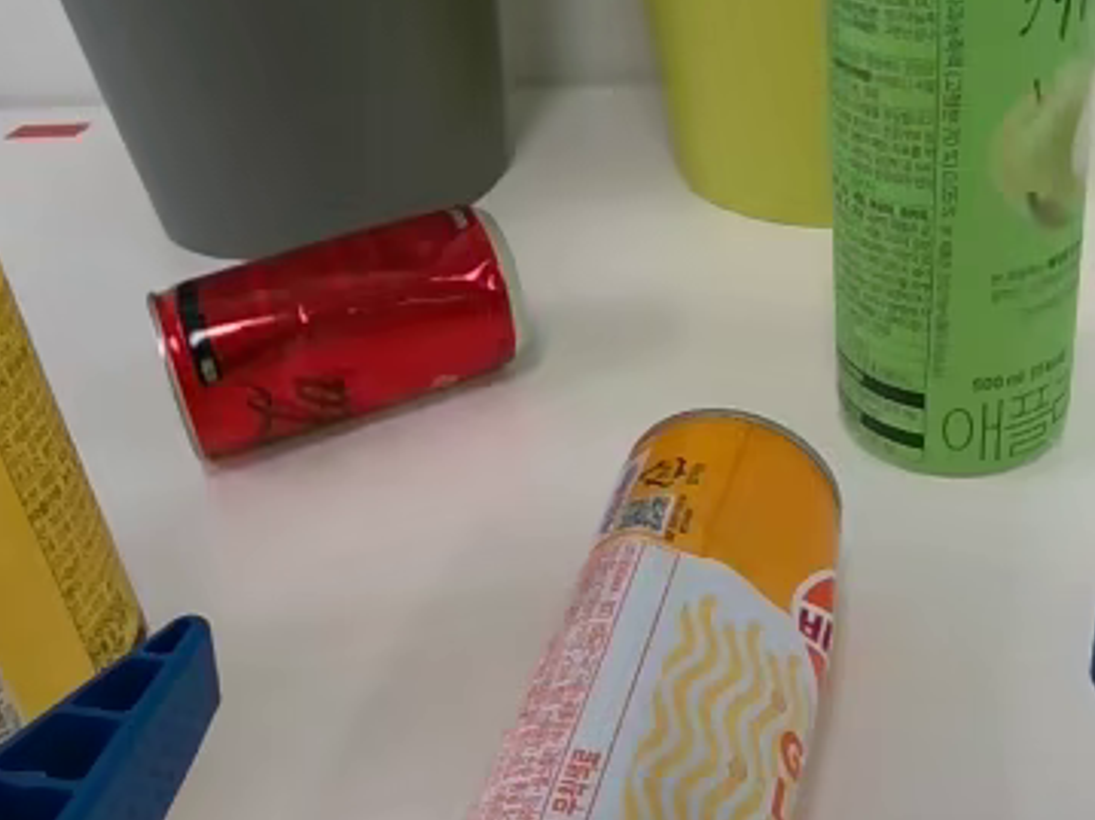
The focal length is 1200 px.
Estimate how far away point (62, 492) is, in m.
0.235
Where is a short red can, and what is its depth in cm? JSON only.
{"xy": [373, 321], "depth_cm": 34.9}
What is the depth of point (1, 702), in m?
0.227
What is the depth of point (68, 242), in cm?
52.0
